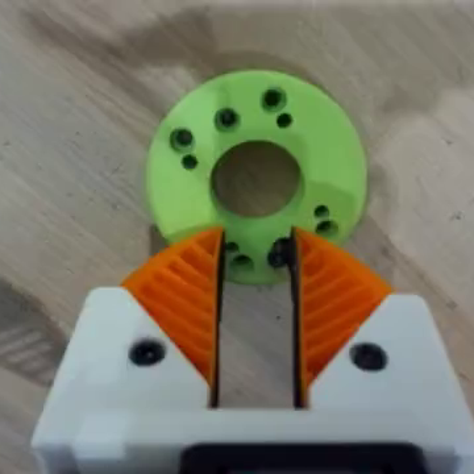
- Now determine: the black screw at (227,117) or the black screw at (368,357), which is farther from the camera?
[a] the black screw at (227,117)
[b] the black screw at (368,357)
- [a]
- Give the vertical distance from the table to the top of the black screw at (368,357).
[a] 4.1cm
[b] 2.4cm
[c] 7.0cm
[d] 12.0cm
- [d]
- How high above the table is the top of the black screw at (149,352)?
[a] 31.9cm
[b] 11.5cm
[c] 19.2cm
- [b]
